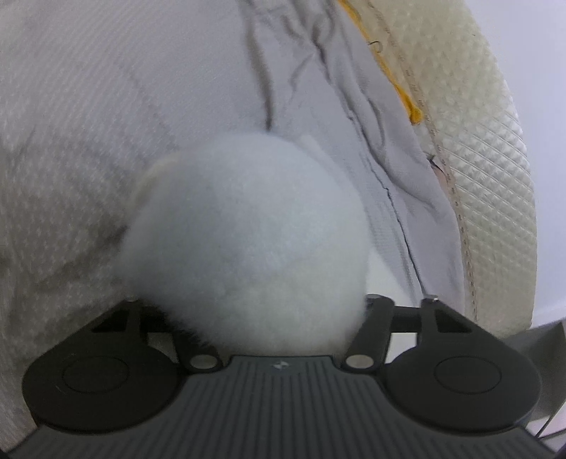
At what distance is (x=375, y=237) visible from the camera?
432 millimetres

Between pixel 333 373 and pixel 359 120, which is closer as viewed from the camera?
pixel 333 373

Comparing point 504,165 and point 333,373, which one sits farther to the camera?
point 504,165

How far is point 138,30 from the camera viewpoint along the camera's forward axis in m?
0.150

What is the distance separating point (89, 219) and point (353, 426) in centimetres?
14.6

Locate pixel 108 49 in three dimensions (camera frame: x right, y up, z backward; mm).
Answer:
(-126, 125, -130)

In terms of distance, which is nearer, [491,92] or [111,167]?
[111,167]

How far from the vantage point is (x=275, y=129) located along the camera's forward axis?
259 mm

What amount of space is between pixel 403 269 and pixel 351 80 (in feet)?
1.319

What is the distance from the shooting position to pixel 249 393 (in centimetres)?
4.9

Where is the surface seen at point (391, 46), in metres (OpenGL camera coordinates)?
(0.357, 0.582, -0.689)

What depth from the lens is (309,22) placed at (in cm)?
40.1

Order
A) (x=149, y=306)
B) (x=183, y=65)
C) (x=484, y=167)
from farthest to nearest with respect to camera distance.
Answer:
(x=484, y=167) → (x=183, y=65) → (x=149, y=306)

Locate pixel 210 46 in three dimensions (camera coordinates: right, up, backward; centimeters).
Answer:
(-7.0, 17.0, -21.0)

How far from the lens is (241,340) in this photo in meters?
0.074

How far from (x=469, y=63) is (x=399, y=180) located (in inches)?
21.38

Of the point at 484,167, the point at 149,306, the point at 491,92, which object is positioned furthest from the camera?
the point at 484,167

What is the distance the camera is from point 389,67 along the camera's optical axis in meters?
0.725

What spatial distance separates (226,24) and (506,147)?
3.076 feet

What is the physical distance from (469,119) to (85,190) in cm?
98.1

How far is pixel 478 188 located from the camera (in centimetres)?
76.5

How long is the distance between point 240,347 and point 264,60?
305 millimetres

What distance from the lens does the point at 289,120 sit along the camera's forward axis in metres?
0.289
